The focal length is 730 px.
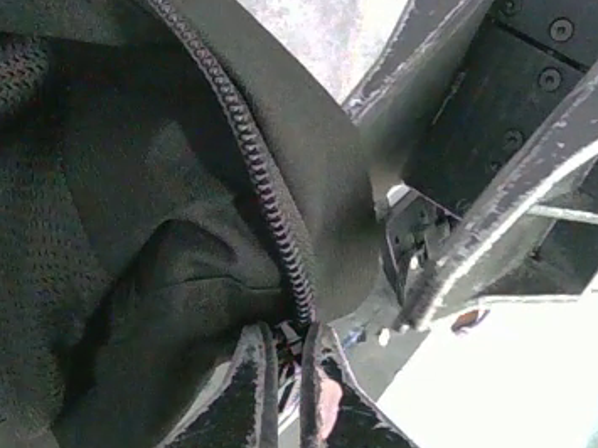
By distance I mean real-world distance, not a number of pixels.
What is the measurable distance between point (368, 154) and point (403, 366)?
35.5 centimetres

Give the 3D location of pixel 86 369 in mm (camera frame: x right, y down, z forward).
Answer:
(-56, 38, 190)

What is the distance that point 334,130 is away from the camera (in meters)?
0.147

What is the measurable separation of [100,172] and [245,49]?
0.066 m

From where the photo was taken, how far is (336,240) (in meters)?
0.153

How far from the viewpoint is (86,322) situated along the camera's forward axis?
193 millimetres

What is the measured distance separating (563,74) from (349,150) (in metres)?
0.069

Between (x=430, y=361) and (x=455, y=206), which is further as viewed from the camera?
(x=430, y=361)

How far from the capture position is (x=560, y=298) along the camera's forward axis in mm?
183

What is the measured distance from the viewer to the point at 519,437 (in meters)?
0.665

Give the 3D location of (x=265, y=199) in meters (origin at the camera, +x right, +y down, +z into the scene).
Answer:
(-0.006, -0.004, 0.135)

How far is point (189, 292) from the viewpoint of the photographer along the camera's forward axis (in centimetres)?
15.4

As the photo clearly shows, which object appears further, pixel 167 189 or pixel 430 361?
pixel 430 361

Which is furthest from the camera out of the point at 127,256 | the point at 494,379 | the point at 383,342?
the point at 494,379

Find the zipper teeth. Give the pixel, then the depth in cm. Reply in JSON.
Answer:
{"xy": [241, 128], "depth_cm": 13.2}

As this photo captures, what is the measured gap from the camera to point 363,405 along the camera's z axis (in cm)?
9.9

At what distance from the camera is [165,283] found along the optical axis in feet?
0.519

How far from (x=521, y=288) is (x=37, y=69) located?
0.447ft
